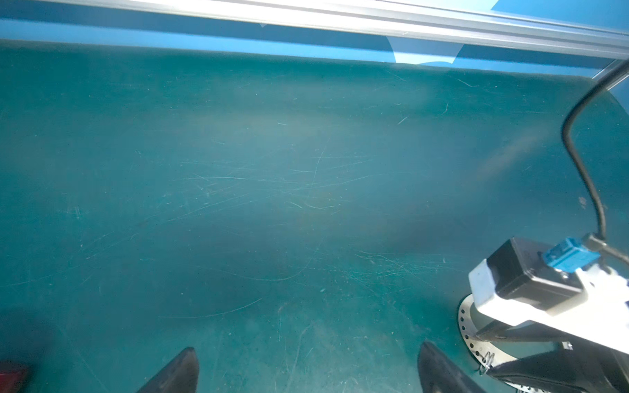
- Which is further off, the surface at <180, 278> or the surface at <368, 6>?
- The surface at <368, 6>.
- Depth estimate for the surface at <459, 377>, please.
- 7.0 cm.
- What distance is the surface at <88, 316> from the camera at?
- 17.2 cm.
